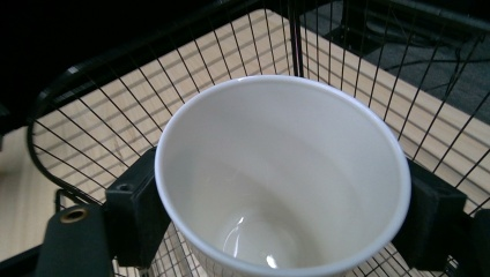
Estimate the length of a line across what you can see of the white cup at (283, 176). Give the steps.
Physical span ≈ 6.4 cm
Endpoints: (155, 176), (409, 176)
Span in pixels = 409 − 155 = 254 px
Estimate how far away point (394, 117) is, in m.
0.261
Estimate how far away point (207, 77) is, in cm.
37.9
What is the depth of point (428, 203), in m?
0.063
